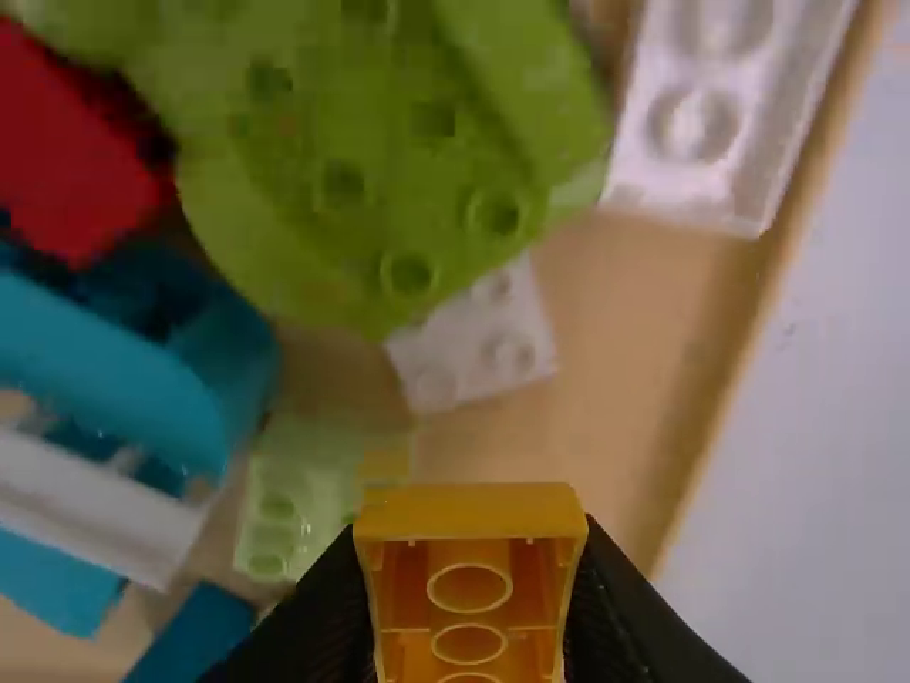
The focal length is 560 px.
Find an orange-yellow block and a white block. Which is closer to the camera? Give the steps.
Orange-yellow block: at (469, 565), depth ≈ 7.8 cm
White block: at (485, 345), depth ≈ 11.3 cm
Comparison: 7.8 < 11.3
Closer to the camera: orange-yellow block
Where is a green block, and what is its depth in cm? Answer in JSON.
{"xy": [380, 148], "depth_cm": 8.0}
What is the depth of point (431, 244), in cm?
8.6
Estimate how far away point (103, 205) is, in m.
0.079
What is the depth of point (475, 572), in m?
0.084
